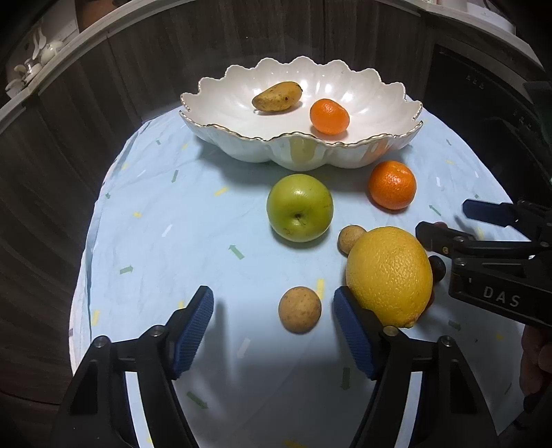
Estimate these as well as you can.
- camera to the small tan fruit located at (x=282, y=95) distance pls
[centimeters]
= 23.6
- In this image, is the green apple located at (x=299, y=204) narrower than 2cm? Write 1 for yes and 0 for no.
= 0
- How much distance separates the camera from the white bowl located at (x=221, y=114) (centimeters)?
= 24.3
- What's the depth of the green apple located at (x=299, y=204) in this frame (centimeters)?
= 13.1
